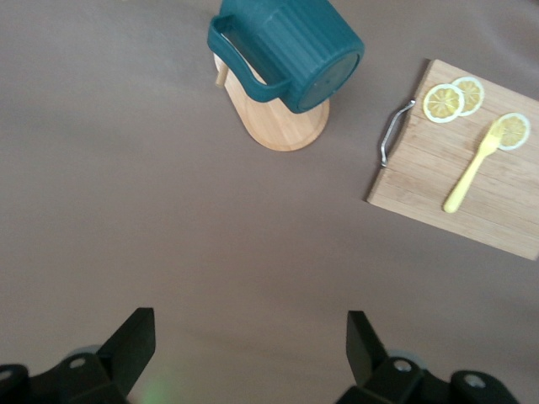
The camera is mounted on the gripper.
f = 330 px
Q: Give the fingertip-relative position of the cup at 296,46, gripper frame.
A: Travel 2.7 cm to the right, 17.0 cm up and 8.6 cm forward.
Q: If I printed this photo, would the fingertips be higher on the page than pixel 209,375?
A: Yes.
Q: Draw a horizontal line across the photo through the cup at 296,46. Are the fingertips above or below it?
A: In the photo, the fingertips are below the cup at 296,46.
